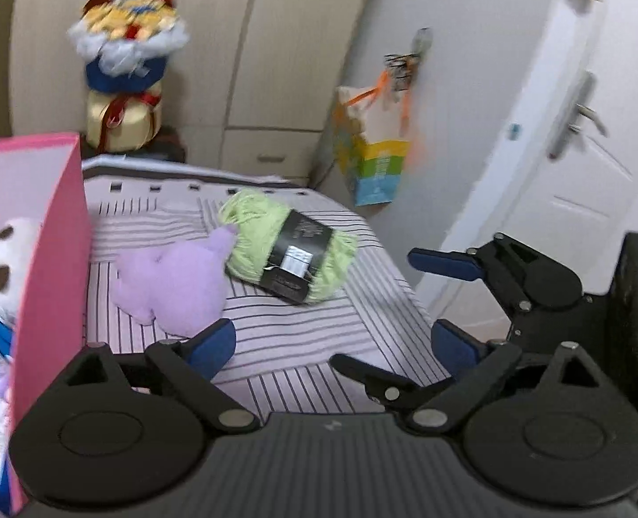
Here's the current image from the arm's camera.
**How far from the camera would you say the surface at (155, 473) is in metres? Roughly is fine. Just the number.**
0.04

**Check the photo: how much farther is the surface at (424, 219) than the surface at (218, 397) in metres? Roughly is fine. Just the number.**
0.63

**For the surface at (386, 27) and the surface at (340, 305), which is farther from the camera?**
surface at (386, 27)

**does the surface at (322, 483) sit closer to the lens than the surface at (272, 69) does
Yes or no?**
Yes.

